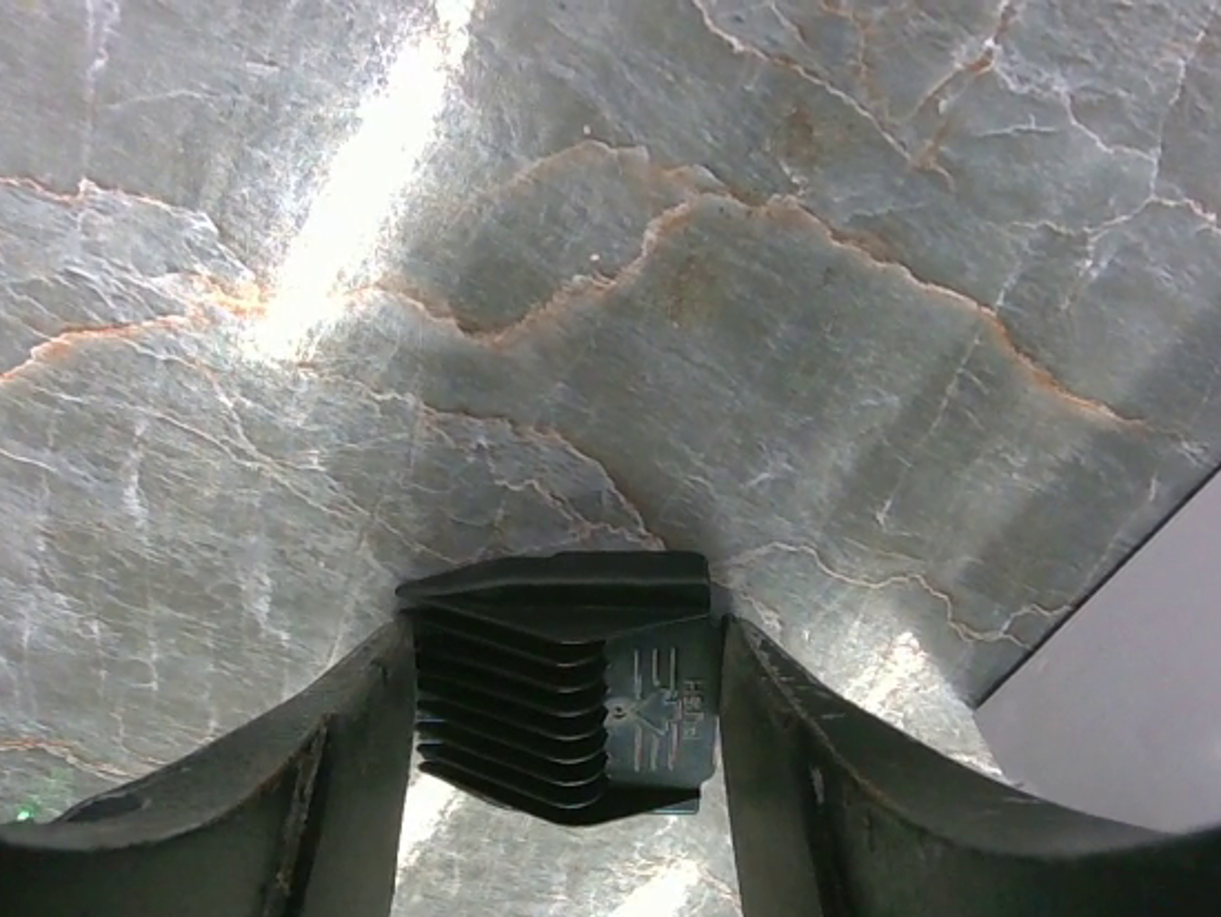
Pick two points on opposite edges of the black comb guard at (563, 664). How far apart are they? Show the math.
True span ≈ 4.5 cm
Edge pixels: (555, 556), (576, 824)
Apparent span = √((576 - 555)² + (824 - 556)²) = 269 px
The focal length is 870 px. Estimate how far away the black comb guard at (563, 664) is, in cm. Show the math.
Distance from the camera = focal length × true span / apparent span = 870 × 4.5 / 269 = 14.6 cm
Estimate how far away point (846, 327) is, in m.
0.129
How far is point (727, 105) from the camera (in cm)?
11.6
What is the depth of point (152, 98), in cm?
11.5
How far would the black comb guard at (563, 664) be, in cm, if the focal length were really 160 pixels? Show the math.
Distance from the camera = focal length × true span / apparent span = 160 × 4.5 / 269 = 2.7 cm
